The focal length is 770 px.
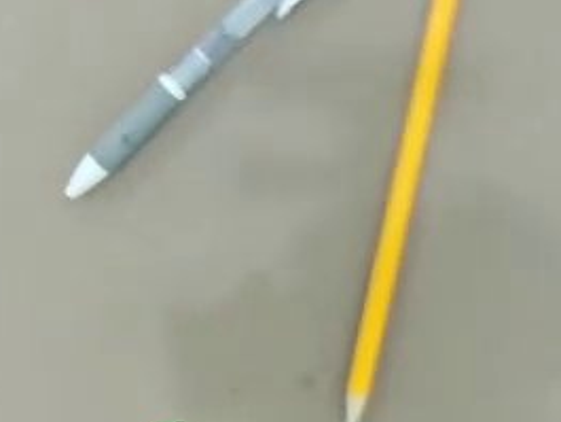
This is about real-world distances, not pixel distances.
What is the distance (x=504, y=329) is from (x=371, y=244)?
5.8cm

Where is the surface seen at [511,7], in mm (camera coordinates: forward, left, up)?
(258, -80, 73)

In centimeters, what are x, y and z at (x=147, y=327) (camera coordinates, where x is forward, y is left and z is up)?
(27.1, 4.8, -4.1)

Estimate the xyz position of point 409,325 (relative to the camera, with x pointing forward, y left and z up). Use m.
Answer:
(0.267, -0.045, -0.040)

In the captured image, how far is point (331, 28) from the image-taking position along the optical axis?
261 mm

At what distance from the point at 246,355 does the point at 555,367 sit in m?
0.114

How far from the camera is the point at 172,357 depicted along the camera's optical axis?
0.891 ft

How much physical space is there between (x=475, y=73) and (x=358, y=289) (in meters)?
0.086

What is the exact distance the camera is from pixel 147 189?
0.877ft

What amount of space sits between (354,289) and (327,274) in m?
0.011

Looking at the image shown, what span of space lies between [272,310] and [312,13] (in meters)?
0.104

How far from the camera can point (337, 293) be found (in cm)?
26.7

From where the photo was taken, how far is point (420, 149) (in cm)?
26.0

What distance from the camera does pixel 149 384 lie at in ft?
0.895

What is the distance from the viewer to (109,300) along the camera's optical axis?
0.271 metres

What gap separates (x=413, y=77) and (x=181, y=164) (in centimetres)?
8.6

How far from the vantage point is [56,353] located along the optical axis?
0.896ft

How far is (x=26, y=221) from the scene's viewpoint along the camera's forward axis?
270mm
